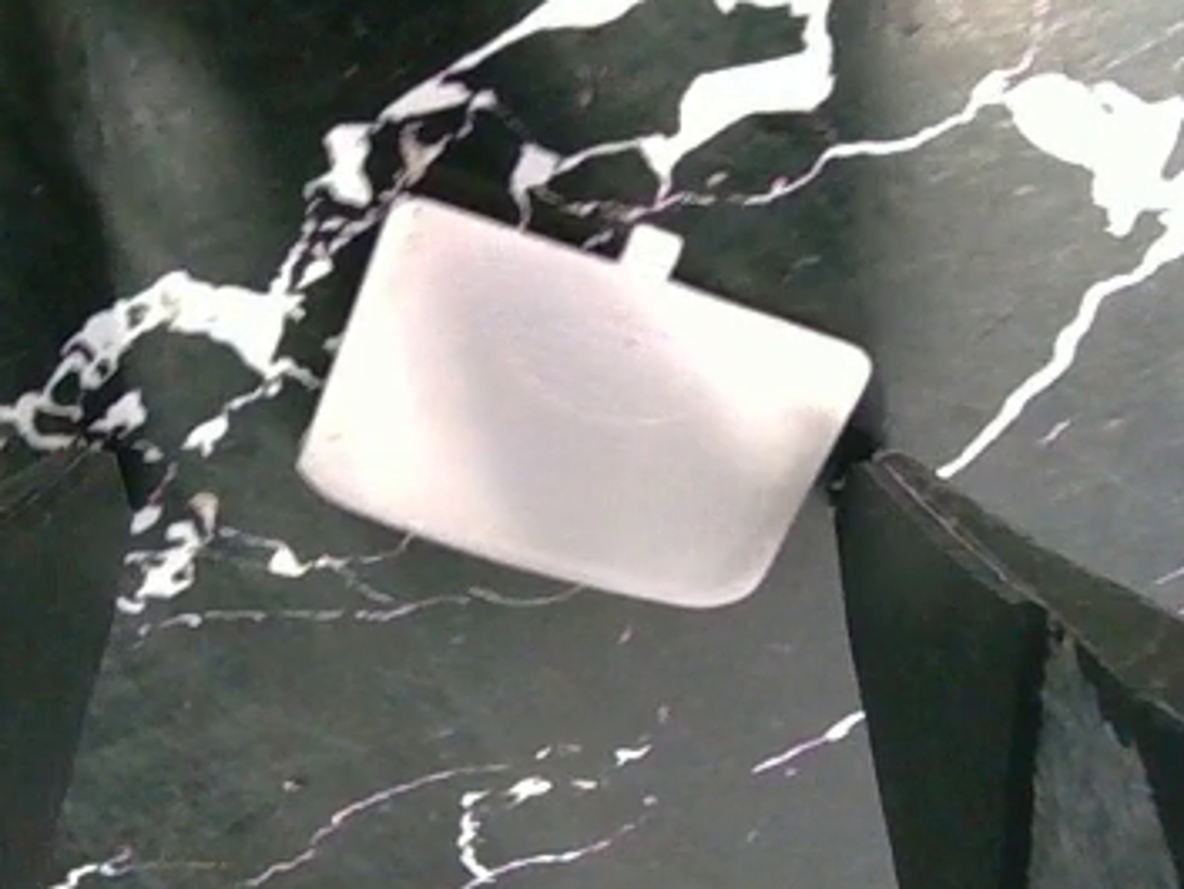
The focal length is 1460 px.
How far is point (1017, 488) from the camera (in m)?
0.154
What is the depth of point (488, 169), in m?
0.134
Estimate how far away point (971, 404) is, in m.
0.148
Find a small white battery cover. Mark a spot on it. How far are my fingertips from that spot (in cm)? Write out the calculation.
Where the fingertips would meet: pixel (472, 479), depth ~ 14.9 cm
Small white battery cover: pixel (581, 424), depth ~ 14.6 cm
Ahead = object depth - fingertip depth = 14.6 - 14.9 = -0.3 cm
Right of the fingertips ~ 1.1 cm
Down from the fingertips ~ -0.6 cm
Straight-line distance = sqrt(ahead**2 + right**2 + down**2) = sqrt((-0.3)**2 + 1.1**2 + (-0.6)**2) = 1.3 cm
